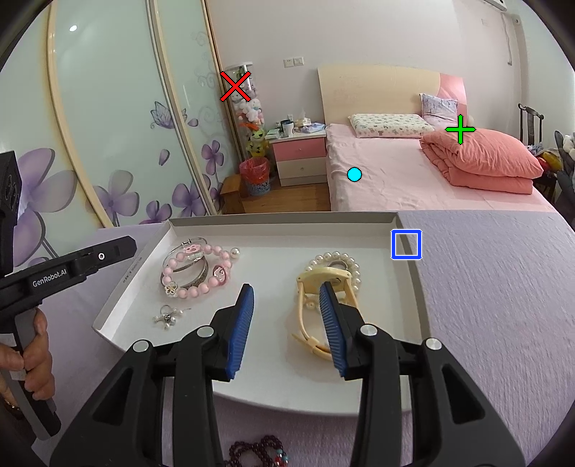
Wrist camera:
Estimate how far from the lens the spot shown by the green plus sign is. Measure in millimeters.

889 millimetres

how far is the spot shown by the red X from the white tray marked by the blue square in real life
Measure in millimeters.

1976 millimetres

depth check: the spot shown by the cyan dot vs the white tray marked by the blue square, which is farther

the spot shown by the cyan dot

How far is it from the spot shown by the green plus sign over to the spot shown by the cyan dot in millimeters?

766 millimetres

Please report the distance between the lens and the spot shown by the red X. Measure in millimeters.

1588 millimetres

